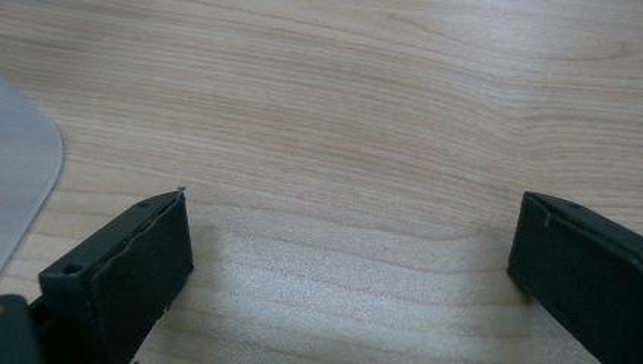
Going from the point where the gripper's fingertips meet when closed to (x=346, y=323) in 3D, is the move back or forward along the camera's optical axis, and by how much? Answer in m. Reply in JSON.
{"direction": "back", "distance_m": 0.022}

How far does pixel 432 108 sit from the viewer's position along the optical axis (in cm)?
12.5

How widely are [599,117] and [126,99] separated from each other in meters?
0.18

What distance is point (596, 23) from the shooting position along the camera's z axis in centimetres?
14.6

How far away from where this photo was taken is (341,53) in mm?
138

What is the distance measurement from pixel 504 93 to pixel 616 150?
4.3 cm

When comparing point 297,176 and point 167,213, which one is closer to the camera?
point 167,213

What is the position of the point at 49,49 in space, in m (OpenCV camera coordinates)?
(-0.117, -0.057, 0.141)

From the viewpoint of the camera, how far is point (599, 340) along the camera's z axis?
0.208 ft

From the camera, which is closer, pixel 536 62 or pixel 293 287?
pixel 293 287

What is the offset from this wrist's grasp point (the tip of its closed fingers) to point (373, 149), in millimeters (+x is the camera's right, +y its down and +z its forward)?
(10, -18, 4)

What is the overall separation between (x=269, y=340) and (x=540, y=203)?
0.249 feet

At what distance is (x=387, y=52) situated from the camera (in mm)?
139

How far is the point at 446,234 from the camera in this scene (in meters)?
0.10

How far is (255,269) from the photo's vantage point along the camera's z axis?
0.321 feet

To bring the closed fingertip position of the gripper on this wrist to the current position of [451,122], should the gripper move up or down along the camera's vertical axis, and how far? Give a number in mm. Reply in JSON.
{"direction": "up", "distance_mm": 29}

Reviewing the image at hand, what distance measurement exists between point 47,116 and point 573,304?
0.566 feet

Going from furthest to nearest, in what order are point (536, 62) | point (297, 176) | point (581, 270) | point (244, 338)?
1. point (536, 62)
2. point (297, 176)
3. point (244, 338)
4. point (581, 270)

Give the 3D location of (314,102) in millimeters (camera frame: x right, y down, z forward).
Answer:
(-2, -30, 127)

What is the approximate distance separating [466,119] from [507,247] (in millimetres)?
49

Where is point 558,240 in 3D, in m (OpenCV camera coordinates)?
(0.051, 0.013, 0.070)

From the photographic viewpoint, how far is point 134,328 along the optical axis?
6.3cm

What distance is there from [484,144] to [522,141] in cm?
1.4

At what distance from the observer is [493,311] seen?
9.2 centimetres

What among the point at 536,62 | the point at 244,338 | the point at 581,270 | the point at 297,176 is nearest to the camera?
the point at 581,270

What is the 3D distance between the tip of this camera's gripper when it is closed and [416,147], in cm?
3.2
